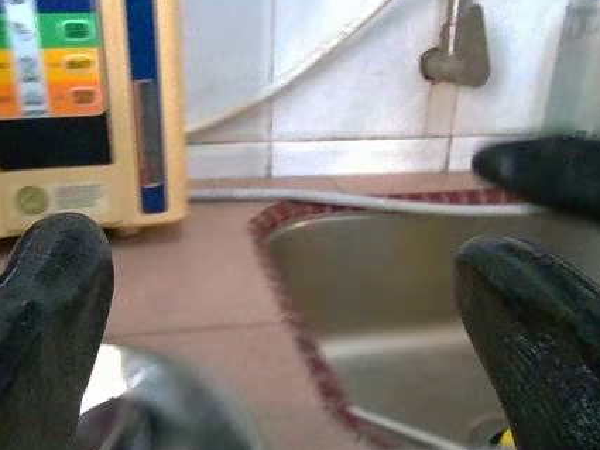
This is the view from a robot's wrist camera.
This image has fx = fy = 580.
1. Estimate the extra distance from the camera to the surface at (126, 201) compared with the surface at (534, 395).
282 mm
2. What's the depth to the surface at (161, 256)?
381 mm
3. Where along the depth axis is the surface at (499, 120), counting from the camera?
606 mm
